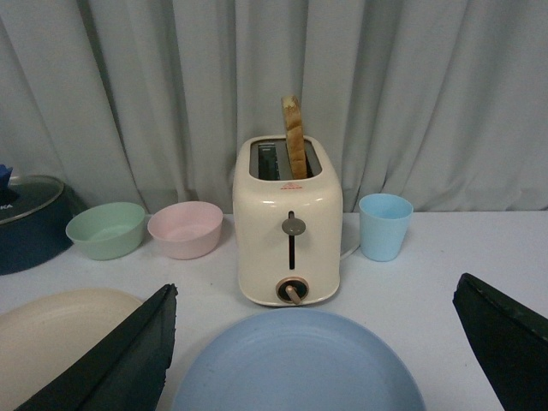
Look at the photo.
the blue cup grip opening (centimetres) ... 6.2
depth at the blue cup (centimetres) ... 49.8
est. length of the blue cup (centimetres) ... 9.8
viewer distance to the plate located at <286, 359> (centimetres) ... 35.7
